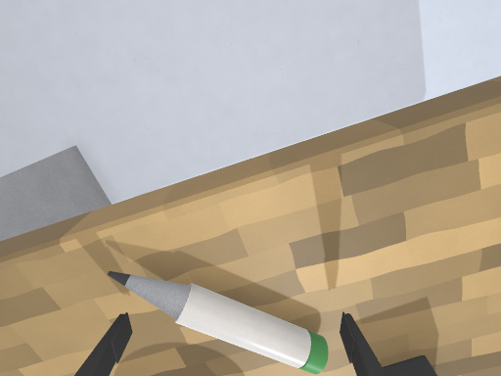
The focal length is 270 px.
Question: how far forward along the tool axis is the spot at pixel column 167, row 255 relative to the finger tips
I need it in cm. Tell me briefly.
Answer: About 1.1 cm, forward only.

Question: Shift the hand to face the marker: how much over and up or down in cm? Answer in a sentence.
Answer: The move is 0.1 cm to the left and 0.5 cm up.

Question: The spot at pixel column 488, row 256 sideways from the fingers: how far in cm? Tell me briefly.
Answer: Roughly 12.2 cm to the right.

Question: If the end effector wanted to touch the spot at pixel column 497, row 208, how should it shift along each of its own axes in cm? Answer in a sentence.
Answer: Move 11.7 cm to the right, 5.5 cm up and 1.3 cm forward.

Question: Still short of the spot at pixel column 488, row 256 after the jaws advance 3 cm straight ahead? Yes or no?
Answer: No

Question: What's the gripper-frame vertical offset between the gripper's line and the spot at pixel column 167, row 255 in cm? Tell me briefly.
Answer: 3.0 cm up in the tool frame.

Question: The spot at pixel column 167, row 255 sideways from the fingers: how far in cm? Tell me briefly.
Answer: Roughly 3.2 cm to the left.

